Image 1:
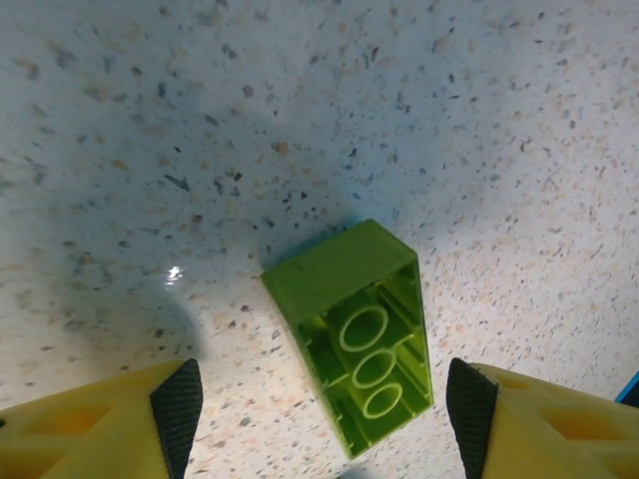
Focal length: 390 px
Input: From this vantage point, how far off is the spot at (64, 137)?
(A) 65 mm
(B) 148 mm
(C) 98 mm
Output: (A)
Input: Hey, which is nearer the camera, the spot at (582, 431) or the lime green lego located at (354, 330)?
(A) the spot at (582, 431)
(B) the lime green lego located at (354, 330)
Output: (A)
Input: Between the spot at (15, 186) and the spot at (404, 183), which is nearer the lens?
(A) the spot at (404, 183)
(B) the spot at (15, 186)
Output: (B)
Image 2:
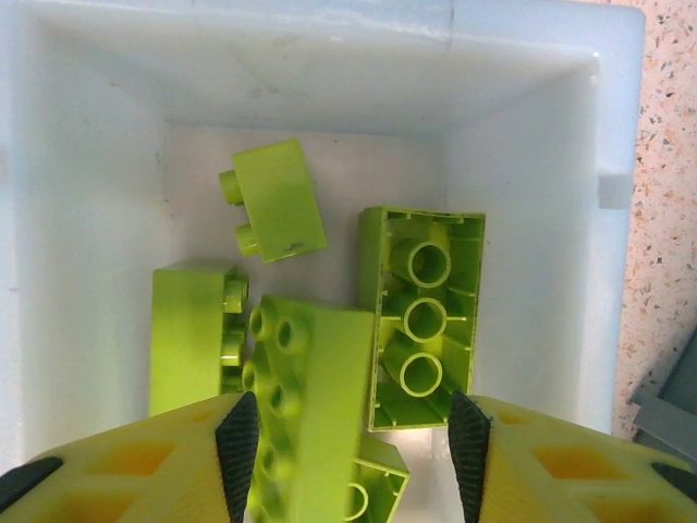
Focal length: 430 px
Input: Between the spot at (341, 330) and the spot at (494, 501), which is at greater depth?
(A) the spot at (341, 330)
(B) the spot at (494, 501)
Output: (A)
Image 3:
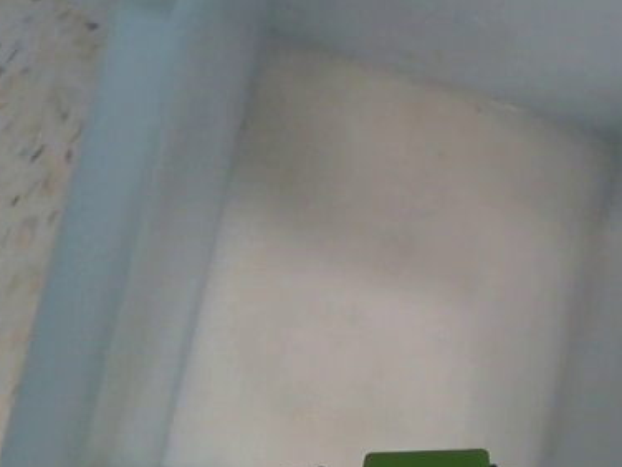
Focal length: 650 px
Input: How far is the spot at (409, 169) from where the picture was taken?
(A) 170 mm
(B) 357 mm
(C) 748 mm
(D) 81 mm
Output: (A)
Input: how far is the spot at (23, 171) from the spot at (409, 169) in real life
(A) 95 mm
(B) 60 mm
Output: (A)
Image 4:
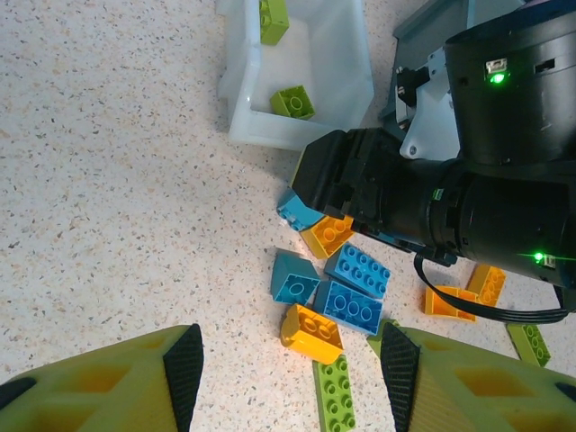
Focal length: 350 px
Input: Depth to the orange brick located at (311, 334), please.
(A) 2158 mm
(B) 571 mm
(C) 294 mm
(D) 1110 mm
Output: (C)
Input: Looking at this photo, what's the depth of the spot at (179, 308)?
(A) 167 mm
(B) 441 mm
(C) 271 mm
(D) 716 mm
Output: (C)
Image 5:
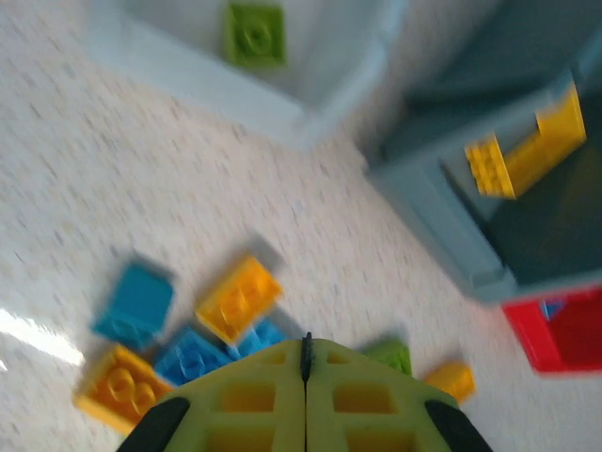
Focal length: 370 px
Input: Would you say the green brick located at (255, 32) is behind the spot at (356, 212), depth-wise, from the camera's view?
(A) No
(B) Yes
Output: (A)
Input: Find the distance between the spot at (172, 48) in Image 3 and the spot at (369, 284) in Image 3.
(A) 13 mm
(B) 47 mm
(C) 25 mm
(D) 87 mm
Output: (D)
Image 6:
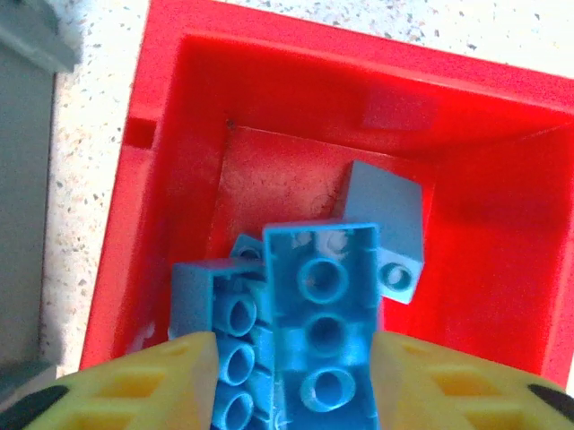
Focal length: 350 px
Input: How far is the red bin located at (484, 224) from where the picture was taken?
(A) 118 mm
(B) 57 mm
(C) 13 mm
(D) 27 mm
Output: (A)
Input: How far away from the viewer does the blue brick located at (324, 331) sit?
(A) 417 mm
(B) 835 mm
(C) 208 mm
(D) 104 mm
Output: (D)
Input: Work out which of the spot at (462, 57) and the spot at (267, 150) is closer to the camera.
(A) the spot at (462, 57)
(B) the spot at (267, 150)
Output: (A)
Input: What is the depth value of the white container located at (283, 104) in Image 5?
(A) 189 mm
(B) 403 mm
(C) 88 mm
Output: (A)
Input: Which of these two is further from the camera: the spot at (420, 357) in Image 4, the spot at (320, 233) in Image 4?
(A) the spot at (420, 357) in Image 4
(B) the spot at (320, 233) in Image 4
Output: (B)
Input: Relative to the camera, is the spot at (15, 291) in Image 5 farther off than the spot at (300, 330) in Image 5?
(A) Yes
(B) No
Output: (B)
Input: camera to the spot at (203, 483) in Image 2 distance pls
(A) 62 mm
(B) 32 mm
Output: (A)
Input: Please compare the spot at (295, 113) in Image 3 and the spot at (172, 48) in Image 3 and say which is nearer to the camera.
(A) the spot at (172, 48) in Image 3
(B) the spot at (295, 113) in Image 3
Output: (A)
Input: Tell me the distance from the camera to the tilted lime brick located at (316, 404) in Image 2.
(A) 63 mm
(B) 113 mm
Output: (B)
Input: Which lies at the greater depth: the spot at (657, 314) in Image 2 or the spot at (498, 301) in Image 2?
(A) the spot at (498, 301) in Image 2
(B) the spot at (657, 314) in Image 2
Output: (B)
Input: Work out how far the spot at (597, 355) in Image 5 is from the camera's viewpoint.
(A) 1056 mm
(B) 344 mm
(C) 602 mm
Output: (B)
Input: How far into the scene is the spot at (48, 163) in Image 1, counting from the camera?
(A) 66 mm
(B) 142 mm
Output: (A)
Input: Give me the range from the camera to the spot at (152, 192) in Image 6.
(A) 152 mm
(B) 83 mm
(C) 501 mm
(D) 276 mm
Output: (B)
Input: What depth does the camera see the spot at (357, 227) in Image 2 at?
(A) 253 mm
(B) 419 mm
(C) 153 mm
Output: (C)
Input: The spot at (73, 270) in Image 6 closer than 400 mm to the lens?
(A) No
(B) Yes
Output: (B)
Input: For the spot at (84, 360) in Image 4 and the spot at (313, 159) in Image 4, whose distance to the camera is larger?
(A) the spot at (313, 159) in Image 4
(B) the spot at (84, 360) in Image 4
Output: (A)
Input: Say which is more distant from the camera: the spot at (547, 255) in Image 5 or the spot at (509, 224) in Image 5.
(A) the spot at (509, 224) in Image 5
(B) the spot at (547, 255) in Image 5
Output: (A)
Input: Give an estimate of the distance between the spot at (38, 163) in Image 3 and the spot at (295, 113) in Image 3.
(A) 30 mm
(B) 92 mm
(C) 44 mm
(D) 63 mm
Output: (D)
